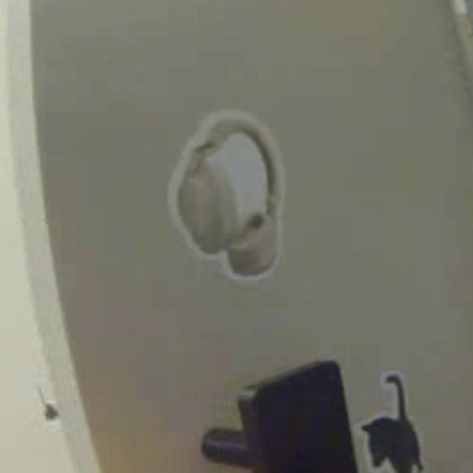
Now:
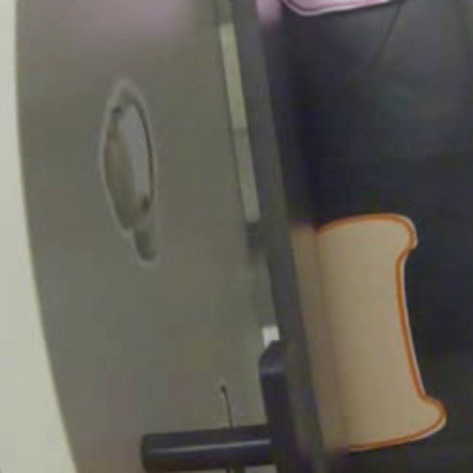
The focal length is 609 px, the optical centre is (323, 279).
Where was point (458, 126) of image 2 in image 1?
out of view
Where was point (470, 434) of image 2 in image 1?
out of view
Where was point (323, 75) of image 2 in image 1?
out of view
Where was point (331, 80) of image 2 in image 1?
out of view
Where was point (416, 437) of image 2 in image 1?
out of view
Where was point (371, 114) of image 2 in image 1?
out of view
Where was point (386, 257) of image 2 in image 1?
out of view
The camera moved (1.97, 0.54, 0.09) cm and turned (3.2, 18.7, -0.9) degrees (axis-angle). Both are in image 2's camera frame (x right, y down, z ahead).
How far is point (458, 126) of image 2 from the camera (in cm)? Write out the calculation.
In image 1: out of view, so can't triangulate
Estimated depth ≈ 40.6 cm
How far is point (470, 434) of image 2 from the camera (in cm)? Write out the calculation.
In image 1: out of view, so can't triangulate
Estimated depth ≈ 43.1 cm
